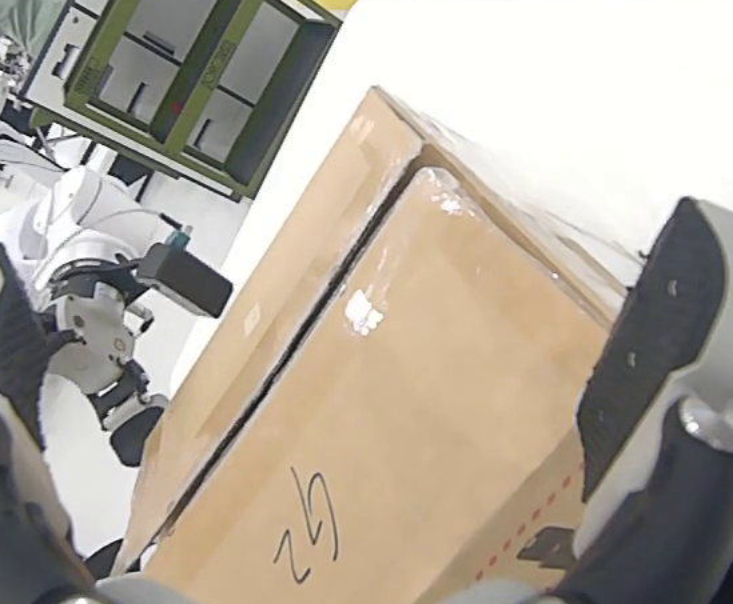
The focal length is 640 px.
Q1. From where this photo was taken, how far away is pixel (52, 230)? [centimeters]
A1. 53.1 centimeters

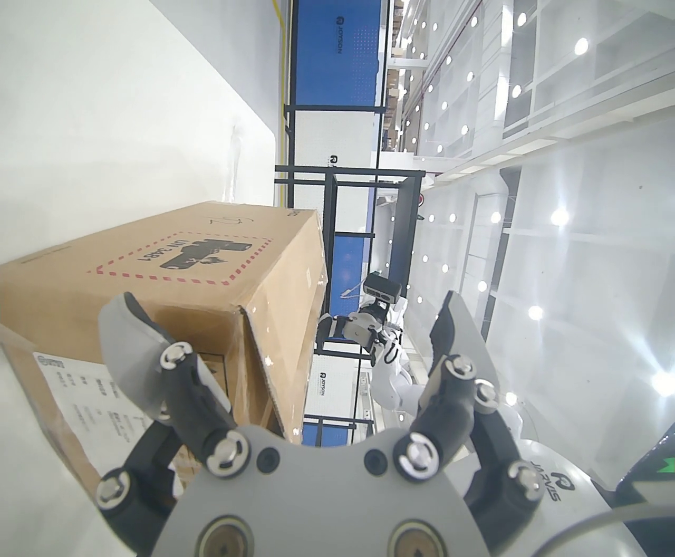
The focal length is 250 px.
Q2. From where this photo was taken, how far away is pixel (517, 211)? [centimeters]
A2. 415.3 centimeters

